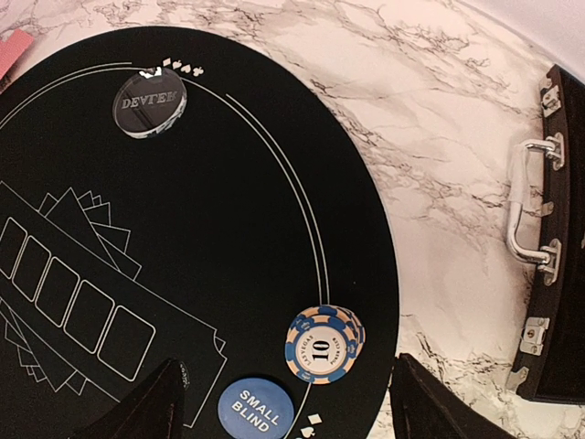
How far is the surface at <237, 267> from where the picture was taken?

Somewhere near 19.5 cm.

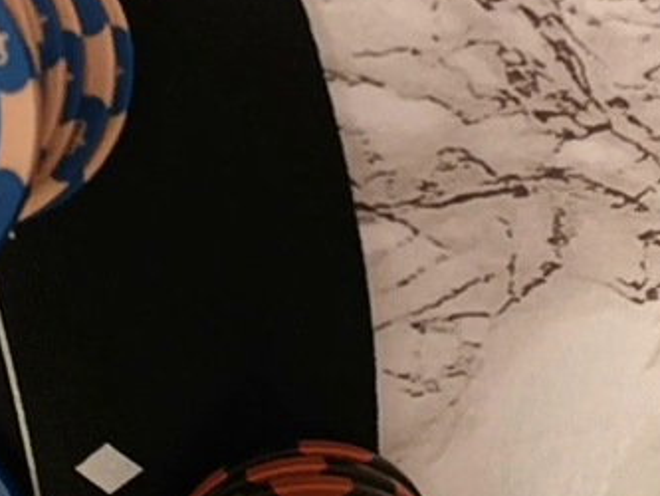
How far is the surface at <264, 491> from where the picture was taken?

Somewhere near 8.2 cm.

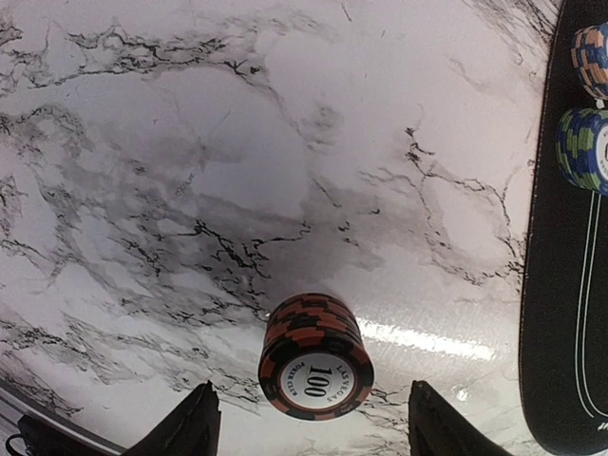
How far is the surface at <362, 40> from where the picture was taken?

Somewhere near 11.1 cm.

